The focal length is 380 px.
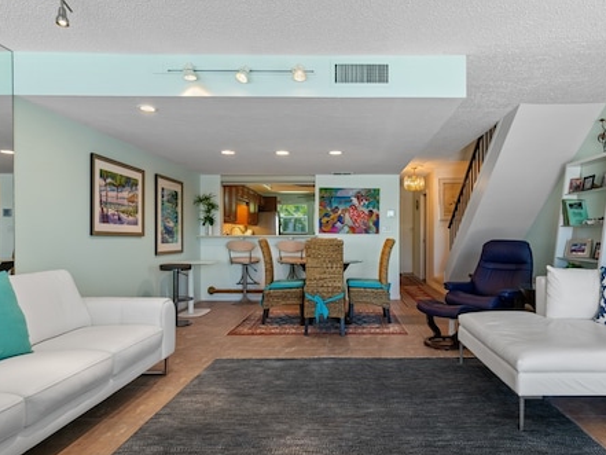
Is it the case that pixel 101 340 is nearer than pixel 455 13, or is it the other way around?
pixel 455 13

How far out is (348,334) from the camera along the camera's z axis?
4394 mm

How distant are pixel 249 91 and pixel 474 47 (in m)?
1.74

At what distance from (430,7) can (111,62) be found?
2.43m

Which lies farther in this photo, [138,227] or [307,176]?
[307,176]

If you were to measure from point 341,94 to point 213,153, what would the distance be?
2799 mm

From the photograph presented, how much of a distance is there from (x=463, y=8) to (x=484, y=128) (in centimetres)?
264

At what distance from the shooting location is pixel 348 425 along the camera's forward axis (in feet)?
7.36

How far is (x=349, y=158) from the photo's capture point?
548cm

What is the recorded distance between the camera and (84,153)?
4075 millimetres

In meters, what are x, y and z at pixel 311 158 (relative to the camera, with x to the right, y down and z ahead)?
(0.16, -1.00, 5.54)

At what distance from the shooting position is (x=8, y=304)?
2391 millimetres

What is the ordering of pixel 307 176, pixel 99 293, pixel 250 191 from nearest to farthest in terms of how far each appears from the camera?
pixel 99 293 → pixel 307 176 → pixel 250 191

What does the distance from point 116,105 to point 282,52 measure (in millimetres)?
1522

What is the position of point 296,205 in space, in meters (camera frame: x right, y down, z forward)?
(-0.09, -0.50, 8.68)

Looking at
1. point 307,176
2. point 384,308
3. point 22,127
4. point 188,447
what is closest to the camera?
point 188,447

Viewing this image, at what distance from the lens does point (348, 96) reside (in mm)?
2970

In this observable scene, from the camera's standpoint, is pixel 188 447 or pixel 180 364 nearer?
pixel 188 447

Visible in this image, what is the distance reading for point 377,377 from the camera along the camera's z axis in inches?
118

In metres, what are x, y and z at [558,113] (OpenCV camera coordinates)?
(2.76, -1.23, 3.73)

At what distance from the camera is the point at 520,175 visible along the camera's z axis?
4.40 m

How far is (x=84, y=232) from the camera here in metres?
4.06

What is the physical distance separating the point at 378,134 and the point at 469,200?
2.26m
